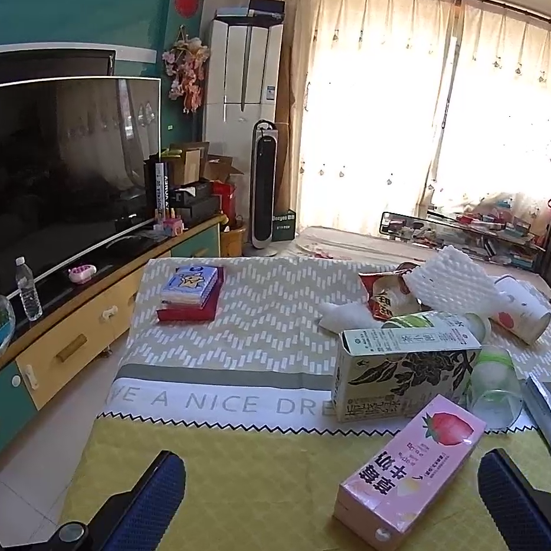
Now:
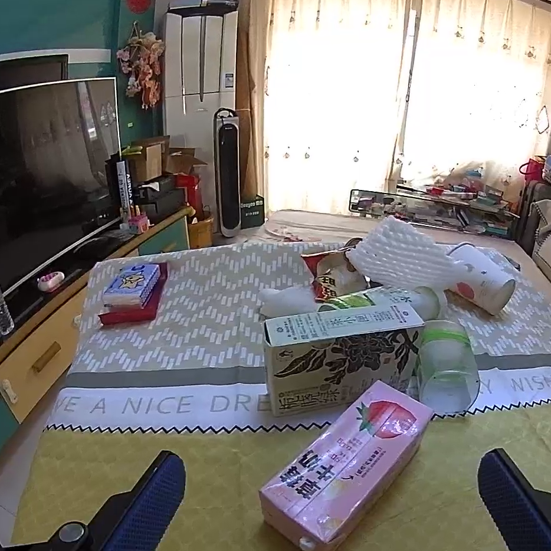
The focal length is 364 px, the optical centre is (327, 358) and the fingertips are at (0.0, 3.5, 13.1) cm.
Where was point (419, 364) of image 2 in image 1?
[470, 384]
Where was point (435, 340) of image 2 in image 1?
[485, 362]
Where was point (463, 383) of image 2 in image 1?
[507, 404]
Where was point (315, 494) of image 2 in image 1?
[391, 490]
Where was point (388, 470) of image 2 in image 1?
[450, 474]
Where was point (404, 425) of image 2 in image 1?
[464, 435]
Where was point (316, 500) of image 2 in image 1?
[392, 496]
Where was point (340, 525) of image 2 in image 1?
[413, 519]
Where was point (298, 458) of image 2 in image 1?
[374, 458]
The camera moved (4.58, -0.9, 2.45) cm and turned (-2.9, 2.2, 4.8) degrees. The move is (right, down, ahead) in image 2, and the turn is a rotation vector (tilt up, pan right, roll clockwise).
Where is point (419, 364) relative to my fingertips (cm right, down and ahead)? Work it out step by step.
Match in image 1: (470, 384)
Lens distortion: too large to triangulate
Depth by eye: about 30.9 cm
Right of the camera: about 8.0 cm
Down from the camera: about 0.6 cm
From the fingertips = (right, down, depth) - fingertips = (8.0, 0.6, 30.9) - (0.0, 3.5, 13.1) = (8.0, -2.9, 17.8) cm
If I closed now, would that point be between the fingertips? no
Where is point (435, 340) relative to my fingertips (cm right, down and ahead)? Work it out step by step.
Match in image 1: (485, 362)
Lens distortion: too large to triangulate
Depth by eye: about 31.0 cm
Right of the camera: about 9.4 cm
Down from the camera: about -1.6 cm
From the fingertips = (right, down, depth) - fingertips = (9.4, -1.6, 31.0) - (0.0, 3.5, 13.1) = (9.4, -5.1, 17.9) cm
If I closed now, would that point be between the fingertips? no
